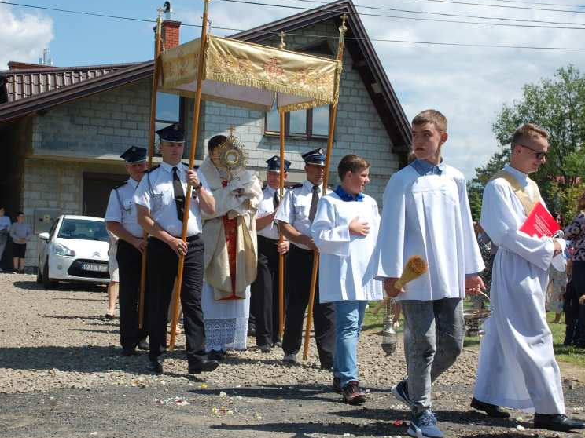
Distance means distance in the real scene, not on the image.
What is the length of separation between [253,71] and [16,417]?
4.46m

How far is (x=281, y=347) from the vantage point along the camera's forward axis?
1098 centimetres

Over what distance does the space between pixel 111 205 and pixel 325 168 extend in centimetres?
225

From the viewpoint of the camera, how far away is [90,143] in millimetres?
27067

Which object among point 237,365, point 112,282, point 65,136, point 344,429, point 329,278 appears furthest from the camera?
point 65,136

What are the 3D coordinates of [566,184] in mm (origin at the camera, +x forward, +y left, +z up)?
(74198, -21274, 2656)

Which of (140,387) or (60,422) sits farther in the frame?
(140,387)

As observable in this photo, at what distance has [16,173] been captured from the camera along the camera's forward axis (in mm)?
28903

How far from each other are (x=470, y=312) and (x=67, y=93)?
1625 cm

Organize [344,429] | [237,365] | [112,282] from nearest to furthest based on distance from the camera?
[344,429] < [237,365] < [112,282]

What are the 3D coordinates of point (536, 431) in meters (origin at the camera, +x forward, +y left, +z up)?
(6.44, -1.64, -1.43)

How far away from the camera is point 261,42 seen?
27.0 metres

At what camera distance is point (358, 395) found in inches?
284

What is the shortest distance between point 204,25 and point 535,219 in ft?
13.0

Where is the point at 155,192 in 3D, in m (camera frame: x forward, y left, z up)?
(8.74, 1.26, 0.24)

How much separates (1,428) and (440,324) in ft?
9.65

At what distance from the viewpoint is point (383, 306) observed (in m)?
16.2

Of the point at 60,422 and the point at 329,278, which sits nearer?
the point at 60,422

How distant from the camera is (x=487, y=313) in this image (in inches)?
444

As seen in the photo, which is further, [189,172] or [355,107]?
[355,107]

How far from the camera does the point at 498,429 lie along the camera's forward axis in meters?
6.45

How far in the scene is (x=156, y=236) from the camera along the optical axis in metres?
8.64

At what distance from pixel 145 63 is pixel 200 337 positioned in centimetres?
1879
